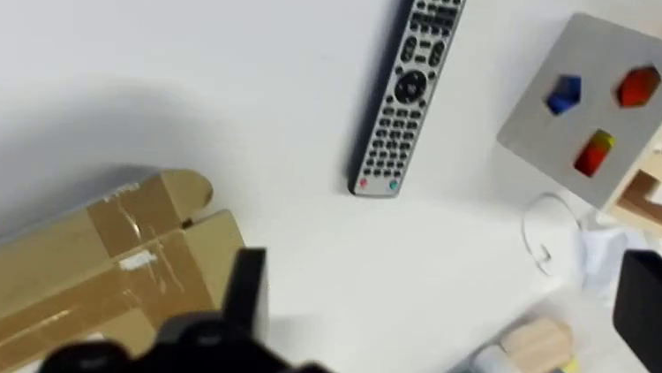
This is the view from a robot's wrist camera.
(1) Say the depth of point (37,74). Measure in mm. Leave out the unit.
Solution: 441
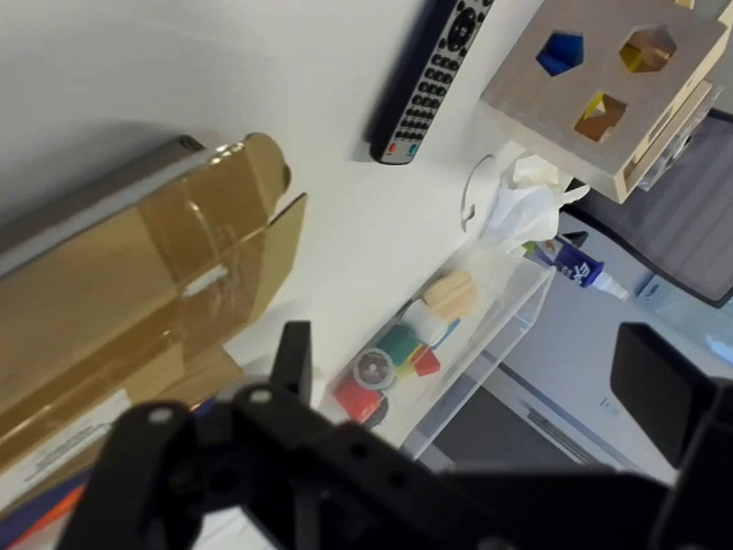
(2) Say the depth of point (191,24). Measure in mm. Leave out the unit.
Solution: 257
